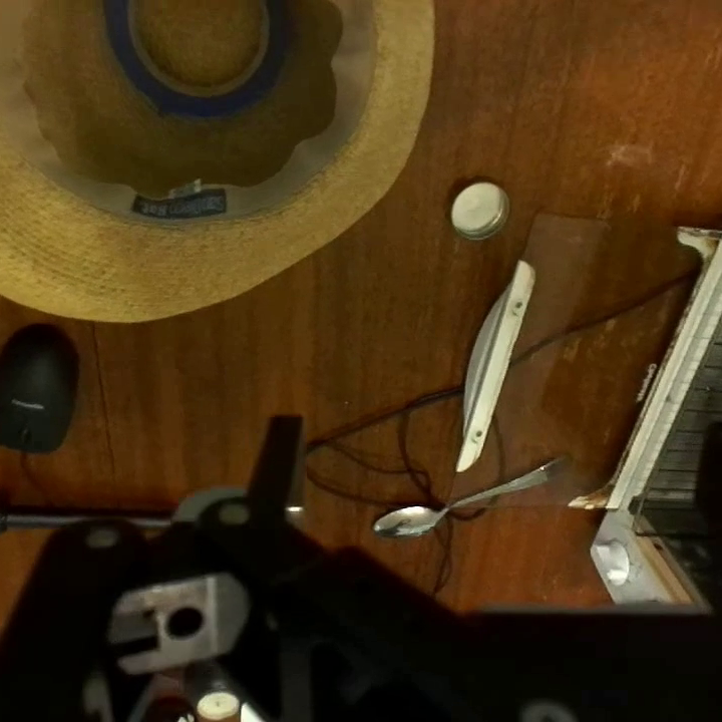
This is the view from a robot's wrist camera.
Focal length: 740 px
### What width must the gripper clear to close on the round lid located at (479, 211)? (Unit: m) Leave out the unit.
0.05

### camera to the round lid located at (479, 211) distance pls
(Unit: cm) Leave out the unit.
55

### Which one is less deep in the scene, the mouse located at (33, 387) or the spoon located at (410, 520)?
mouse

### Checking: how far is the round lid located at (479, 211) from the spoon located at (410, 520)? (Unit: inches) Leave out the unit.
12

